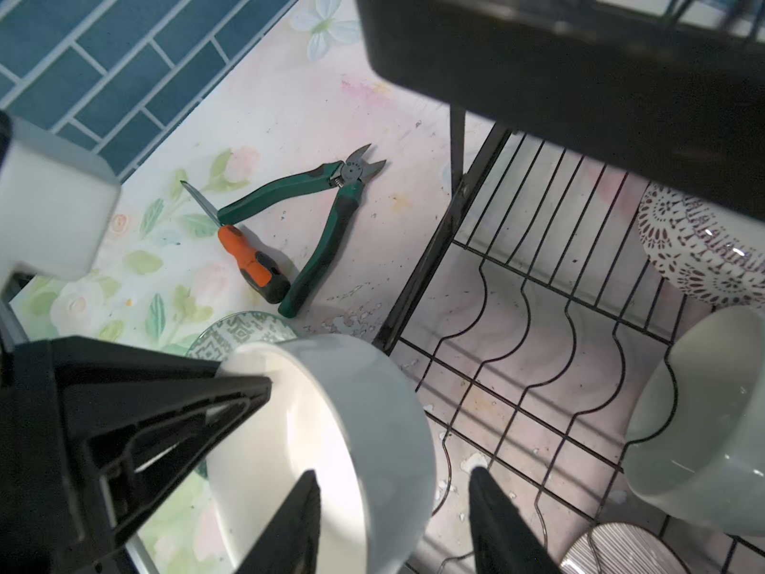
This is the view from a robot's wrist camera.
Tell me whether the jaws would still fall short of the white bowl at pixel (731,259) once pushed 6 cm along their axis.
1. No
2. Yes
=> 2
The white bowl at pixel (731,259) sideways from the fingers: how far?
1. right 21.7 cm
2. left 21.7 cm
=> 1
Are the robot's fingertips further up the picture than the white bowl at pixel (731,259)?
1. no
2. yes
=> 1
